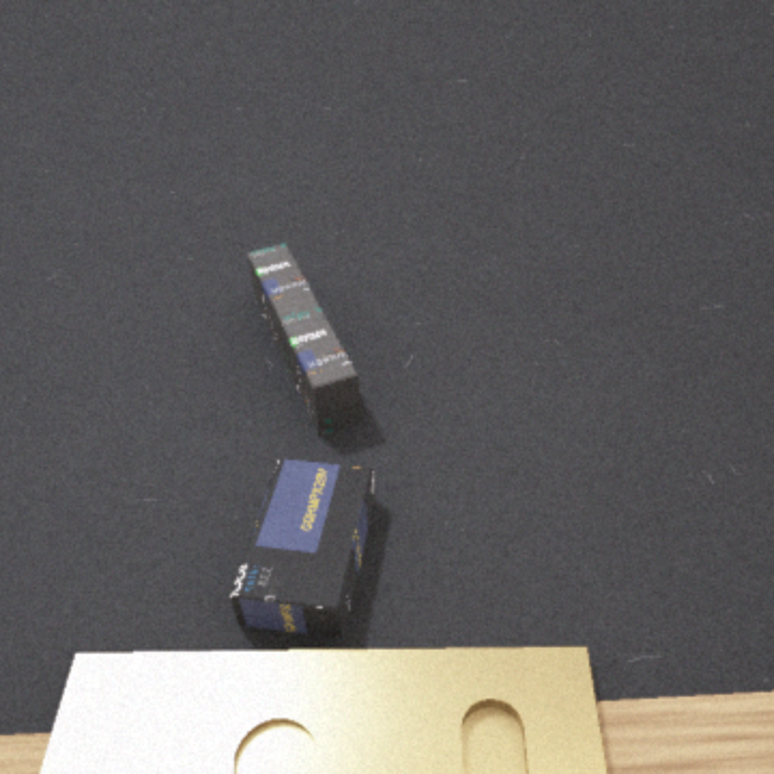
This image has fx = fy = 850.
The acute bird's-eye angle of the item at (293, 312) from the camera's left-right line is 68°.
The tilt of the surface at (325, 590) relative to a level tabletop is 0°.
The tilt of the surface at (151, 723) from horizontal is 0°.
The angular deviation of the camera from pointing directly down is 46°.
